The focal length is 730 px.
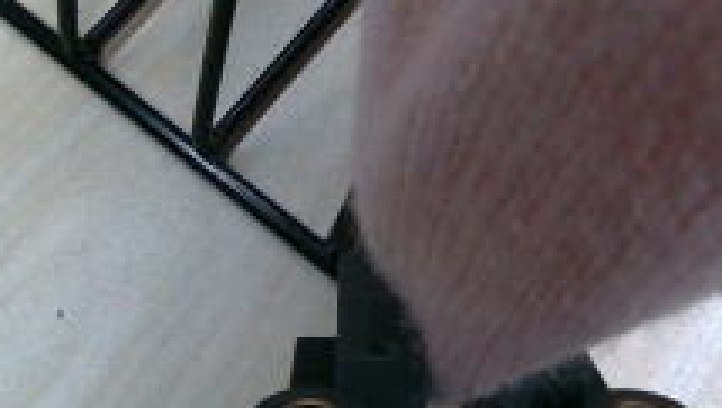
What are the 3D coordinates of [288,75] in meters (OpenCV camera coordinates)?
(-0.014, -0.025, 0.148)

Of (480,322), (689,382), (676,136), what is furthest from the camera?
(689,382)

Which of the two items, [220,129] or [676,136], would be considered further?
[220,129]

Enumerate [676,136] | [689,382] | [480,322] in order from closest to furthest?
1. [676,136]
2. [480,322]
3. [689,382]

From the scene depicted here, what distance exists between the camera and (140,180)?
5.61 inches

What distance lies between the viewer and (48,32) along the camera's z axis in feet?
0.48

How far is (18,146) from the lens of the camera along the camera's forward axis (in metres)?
0.14

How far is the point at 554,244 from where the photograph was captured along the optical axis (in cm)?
6.7

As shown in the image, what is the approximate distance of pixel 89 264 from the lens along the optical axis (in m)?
0.14

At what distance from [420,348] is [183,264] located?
0.07 meters

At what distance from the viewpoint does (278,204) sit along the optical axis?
5.58 inches

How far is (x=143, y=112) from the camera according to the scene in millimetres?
143

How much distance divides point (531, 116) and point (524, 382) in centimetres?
3.2

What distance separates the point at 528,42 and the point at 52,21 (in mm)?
121

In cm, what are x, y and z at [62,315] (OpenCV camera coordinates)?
(-5.6, 2.1, 13.6)

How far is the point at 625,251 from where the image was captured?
63 mm

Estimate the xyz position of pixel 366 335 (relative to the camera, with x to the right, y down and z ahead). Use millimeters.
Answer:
(1, 15, 85)

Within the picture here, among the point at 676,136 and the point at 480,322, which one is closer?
the point at 676,136

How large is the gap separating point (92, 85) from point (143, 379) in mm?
58

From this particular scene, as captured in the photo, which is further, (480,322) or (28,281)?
(28,281)

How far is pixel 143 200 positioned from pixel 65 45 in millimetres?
34

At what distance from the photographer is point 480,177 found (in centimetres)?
7.0

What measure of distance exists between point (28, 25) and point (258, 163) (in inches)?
2.12
